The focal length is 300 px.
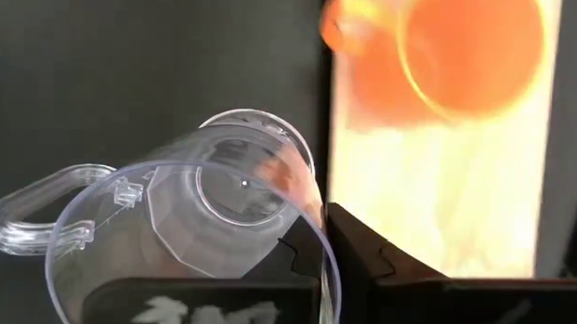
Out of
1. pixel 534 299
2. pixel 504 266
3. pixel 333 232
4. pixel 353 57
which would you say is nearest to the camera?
pixel 534 299

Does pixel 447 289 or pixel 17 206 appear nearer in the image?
pixel 447 289

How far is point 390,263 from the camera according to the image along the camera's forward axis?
63 millimetres

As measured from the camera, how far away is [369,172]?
25.6 centimetres

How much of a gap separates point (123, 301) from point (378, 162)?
24.2 centimetres

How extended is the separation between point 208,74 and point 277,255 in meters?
0.246

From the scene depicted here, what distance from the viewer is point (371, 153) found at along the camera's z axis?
255mm

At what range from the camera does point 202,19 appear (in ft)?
0.905

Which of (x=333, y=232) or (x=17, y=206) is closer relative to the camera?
(x=333, y=232)

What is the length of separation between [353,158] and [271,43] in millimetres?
133

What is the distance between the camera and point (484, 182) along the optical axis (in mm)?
270

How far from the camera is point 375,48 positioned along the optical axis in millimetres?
246

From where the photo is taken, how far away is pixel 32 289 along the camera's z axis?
0.270 m

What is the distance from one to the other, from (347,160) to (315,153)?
0.151 ft

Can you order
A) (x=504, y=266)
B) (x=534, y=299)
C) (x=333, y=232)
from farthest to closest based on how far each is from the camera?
(x=504, y=266) > (x=333, y=232) > (x=534, y=299)

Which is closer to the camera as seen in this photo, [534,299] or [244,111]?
[534,299]

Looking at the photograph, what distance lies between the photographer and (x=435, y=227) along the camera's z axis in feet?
0.875

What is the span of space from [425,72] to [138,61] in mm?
252

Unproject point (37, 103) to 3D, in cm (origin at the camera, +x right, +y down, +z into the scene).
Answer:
(-21.9, -5.1, 26.4)

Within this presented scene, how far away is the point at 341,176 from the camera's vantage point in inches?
9.97

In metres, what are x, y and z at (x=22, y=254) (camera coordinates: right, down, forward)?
(-0.235, 0.082, 0.266)

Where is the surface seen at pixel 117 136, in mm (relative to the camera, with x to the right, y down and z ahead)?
(-154, -23, 272)

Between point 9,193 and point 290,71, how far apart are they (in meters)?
0.272
